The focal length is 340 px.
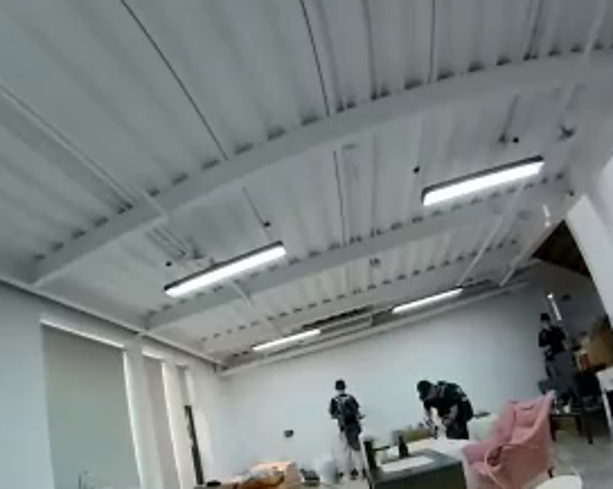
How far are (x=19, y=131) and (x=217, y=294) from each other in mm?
2861

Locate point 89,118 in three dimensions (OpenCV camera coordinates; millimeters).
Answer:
(-1142, -798, 1721)

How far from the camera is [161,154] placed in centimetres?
215.6

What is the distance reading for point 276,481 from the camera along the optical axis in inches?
135.46

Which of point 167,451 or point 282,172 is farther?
point 167,451

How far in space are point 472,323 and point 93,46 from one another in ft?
18.853

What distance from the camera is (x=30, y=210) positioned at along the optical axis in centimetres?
196.6

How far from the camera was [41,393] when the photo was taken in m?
2.047

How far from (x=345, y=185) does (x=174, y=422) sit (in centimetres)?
349.8

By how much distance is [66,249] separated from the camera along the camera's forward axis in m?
2.343

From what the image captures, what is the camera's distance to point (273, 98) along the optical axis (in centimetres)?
216.7

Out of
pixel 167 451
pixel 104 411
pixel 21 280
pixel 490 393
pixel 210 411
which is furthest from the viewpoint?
pixel 490 393

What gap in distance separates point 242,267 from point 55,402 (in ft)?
6.997

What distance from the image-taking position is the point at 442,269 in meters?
5.467

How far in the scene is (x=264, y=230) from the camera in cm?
333.0

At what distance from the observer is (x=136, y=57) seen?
1601mm

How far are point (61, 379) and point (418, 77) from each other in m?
3.758

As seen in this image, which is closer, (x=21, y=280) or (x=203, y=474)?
(x=21, y=280)

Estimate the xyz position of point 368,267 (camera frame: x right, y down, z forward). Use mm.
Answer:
(810, 278, 4736)

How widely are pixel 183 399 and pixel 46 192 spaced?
134.28 inches

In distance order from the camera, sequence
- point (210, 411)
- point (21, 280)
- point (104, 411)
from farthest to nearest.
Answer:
1. point (210, 411)
2. point (104, 411)
3. point (21, 280)

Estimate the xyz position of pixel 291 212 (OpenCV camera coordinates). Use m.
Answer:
(-0.127, -0.285, 3.250)

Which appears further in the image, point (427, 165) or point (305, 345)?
point (305, 345)
